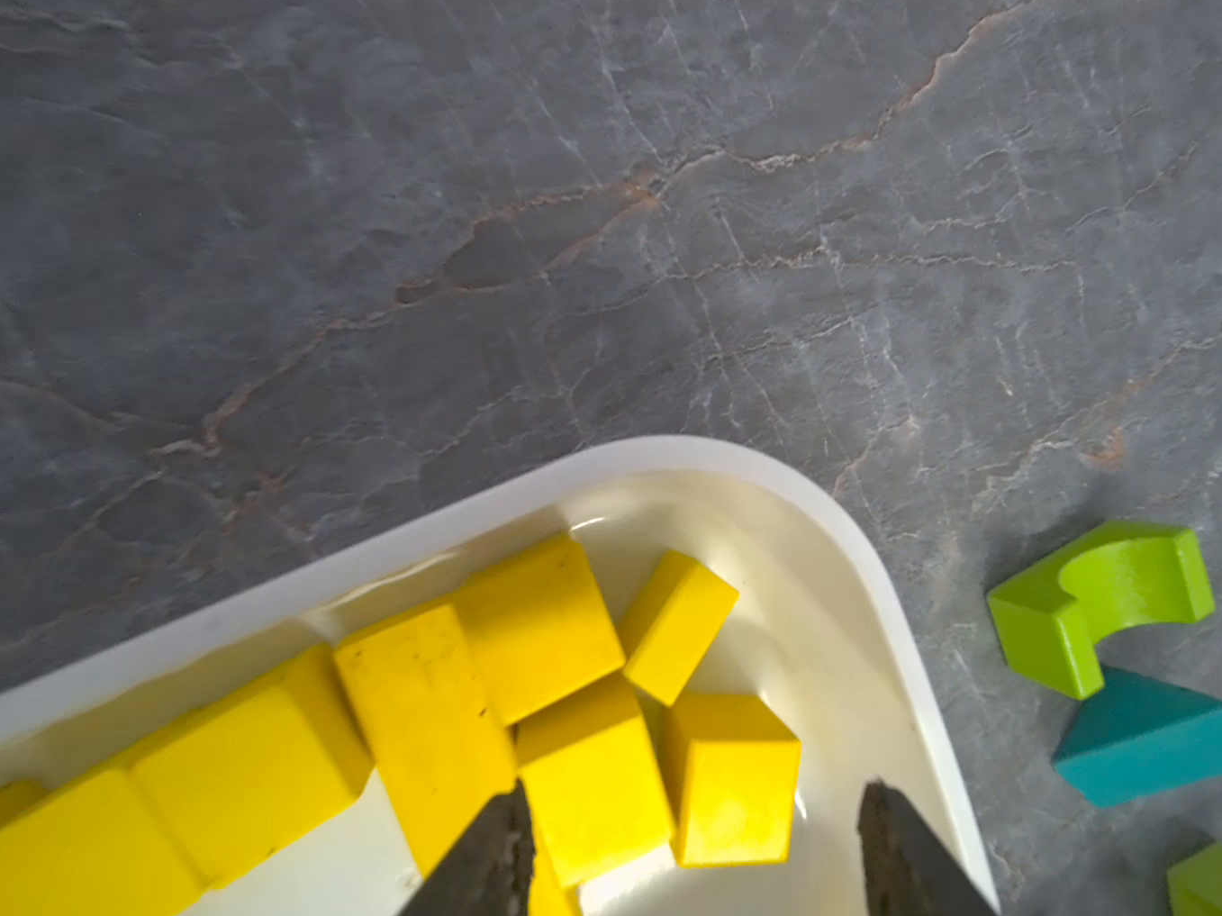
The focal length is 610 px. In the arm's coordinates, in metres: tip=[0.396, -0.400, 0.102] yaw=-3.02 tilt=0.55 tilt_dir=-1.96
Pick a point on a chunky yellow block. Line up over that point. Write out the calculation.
Chunky yellow block: at (589, 765)
Going straight down, the gripper lands at: (625, 716)
Offset right in the picture: about -0.008 m
Offset up in the picture: about -0.010 m
Picture right, in the arm's axes = (cos(yaw), sin(yaw)) = (cos(-3.02), sin(-3.02)) = (-0.993, -0.121)
Picture up, in the arm's axes = (-sin(yaw), cos(yaw)) = (0.121, -0.993)
Move = offset right * picture right + offset up * picture up = -0.008 * (-0.993, -0.121) + (-0.010) * (0.121, -0.993) = (0.007, 0.011) m
Goal = tip + move = (0.396, -0.400) + (0.007, 0.011) = (0.403, -0.389) m
Length of the move = sqrt(0.007^2 + 0.011^2) = 0.013 m
Lined up before moving (within 0.02 m)? 0.013 < 0.02, so yes
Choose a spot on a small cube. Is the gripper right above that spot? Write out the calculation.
Small cube: at (673, 621)
Going straight down, the gripper lands at: (625, 716)
Offset right in the picture: about 0.010 m
Offset up in the picture: about 0.020 m
Picture right, in the arm's axes = (cos(yaw), sin(yaw)) = (cos(-3.02), sin(-3.02)) = (-0.993, -0.121)
Picture up, in the arm's axes = (-sin(yaw), cos(yaw)) = (0.121, -0.993)
Move = offset right * picture right + offset up * picture up = 0.010 * (-0.993, -0.121) + 0.020 * (0.121, -0.993) = (-0.008, -0.021) m
Goal = tip + move = (0.396, -0.400) + (-0.008, -0.021) = (0.388, -0.421) m
Length of the move = sqrt((-0.008)^2 + (-0.021)^2) = 0.022 m
Lined up (within 0.02 m)? 0.022 >= 0.02, so no
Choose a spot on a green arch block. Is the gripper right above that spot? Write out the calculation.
Green arch block: at (1117, 580)
Going straight down, the gripper lands at: (625, 716)
Offset right in the picture: about 0.167 m
Offset up in the picture: about 0.021 m
Picture right, in the arm's axes = (cos(yaw), sin(yaw)) = (cos(-3.02), sin(-3.02)) = (-0.993, -0.121)
Picture up, in the arm's axes = (-sin(yaw), cos(yaw)) = (0.121, -0.993)
Move = offset right * picture right + offset up * picture up = 0.167 * (-0.993, -0.121) + 0.021 * (0.121, -0.993) = (-0.163, -0.041) m
Goal = tip + move = (0.396, -0.400) + (-0.163, -0.041) = (0.233, -0.441) m
Length of the move = sqrt((-0.163)^2 + (-0.041)^2) = 0.168 m
Lined up (within 0.02 m)? 0.168 >= 0.02, so no
